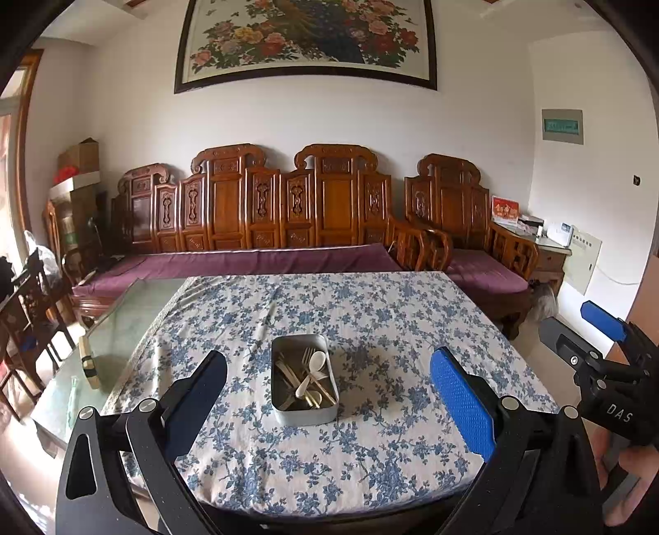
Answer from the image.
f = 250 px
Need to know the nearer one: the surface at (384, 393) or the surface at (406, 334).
surface at (384, 393)

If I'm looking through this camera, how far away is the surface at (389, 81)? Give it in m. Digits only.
1.26

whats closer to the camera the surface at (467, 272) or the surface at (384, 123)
surface at (467, 272)

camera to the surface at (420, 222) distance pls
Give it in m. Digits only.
1.43

